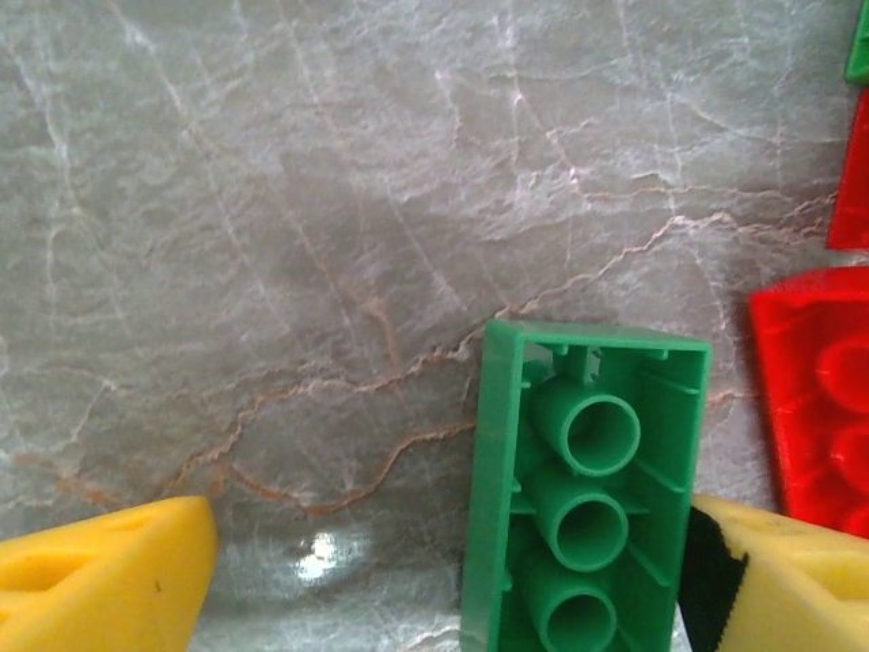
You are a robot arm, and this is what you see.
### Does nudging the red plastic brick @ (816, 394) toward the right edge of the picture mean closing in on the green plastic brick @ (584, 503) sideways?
No.

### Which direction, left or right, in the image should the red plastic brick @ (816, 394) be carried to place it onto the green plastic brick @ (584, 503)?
Left.

